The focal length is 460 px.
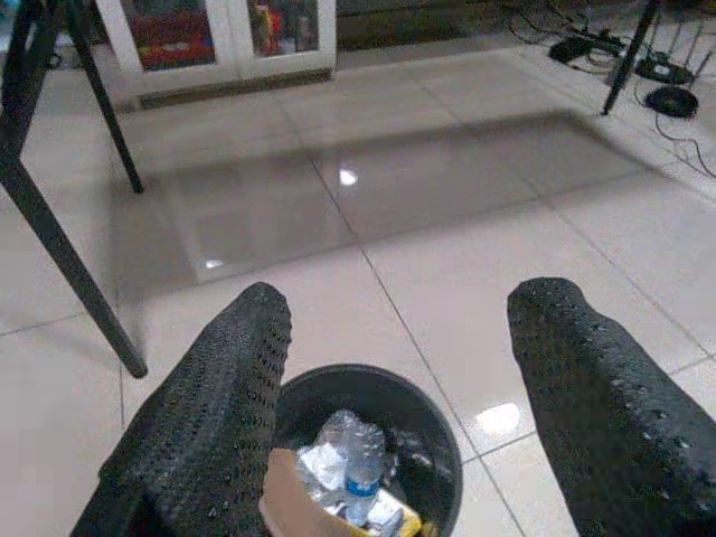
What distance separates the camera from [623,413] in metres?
0.062

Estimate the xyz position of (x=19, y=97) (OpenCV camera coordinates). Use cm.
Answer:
(-43.6, -21.8, 58.4)

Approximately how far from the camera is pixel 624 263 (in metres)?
1.065

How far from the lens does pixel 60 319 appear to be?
91.8cm

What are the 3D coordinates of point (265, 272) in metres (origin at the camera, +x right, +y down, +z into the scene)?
(-0.209, 0.010, 1.014)

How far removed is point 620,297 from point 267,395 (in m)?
1.094

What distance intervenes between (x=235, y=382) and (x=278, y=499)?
1.731 ft

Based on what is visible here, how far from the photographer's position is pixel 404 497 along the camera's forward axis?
0.643 meters

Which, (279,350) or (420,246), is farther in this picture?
(420,246)

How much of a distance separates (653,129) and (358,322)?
122.8cm

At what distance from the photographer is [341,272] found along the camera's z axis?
40.14 inches

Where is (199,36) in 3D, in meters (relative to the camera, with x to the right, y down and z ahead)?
(-0.491, -0.711, 1.393)

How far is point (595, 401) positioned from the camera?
0.213ft

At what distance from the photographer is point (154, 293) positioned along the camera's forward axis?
38.09 inches

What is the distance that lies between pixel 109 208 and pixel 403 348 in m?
0.814

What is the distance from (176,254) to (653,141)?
1441 millimetres

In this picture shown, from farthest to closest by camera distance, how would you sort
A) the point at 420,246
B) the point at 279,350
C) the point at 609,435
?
the point at 420,246 → the point at 279,350 → the point at 609,435

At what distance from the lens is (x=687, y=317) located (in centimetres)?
96.6

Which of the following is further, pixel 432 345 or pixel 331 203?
pixel 331 203

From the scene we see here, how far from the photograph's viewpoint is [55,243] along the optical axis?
1.999 feet

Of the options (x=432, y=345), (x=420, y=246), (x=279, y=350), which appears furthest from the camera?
(x=420, y=246)

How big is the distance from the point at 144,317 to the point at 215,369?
956mm

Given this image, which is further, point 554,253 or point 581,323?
point 554,253
